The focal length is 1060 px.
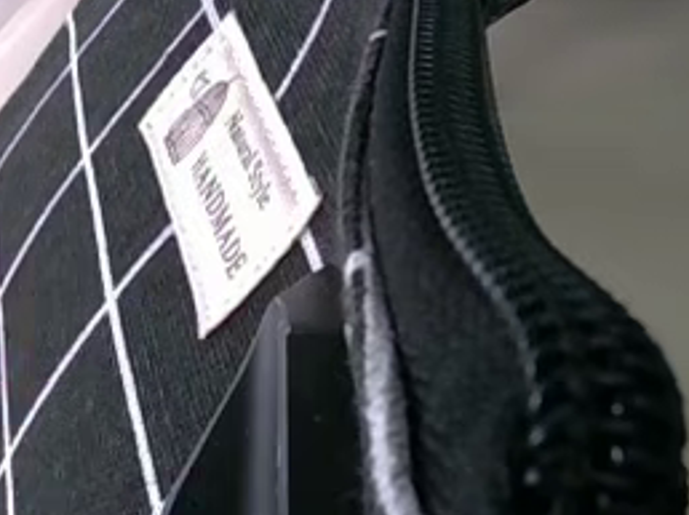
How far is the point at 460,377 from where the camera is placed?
0.061m

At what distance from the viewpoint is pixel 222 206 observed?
0.422 feet

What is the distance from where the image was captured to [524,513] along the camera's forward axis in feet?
0.171

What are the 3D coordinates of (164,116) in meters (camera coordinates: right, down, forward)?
(-0.026, -0.020, 0.150)

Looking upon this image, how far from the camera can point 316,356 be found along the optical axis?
0.268 ft

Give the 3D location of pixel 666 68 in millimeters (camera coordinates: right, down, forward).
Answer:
(63, -37, 209)

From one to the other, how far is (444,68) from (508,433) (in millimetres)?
42

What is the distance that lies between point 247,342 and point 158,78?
5.8 cm

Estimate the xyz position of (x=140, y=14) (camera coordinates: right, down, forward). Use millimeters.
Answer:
(-34, -40, 171)

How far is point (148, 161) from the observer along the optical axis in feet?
0.487

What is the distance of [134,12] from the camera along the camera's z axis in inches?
6.77

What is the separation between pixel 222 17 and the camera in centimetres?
14.8

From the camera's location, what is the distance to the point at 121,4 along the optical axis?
178 millimetres

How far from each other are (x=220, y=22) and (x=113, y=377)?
0.172ft

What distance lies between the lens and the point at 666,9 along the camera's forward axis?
22.3 cm

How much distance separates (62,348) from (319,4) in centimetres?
6.0
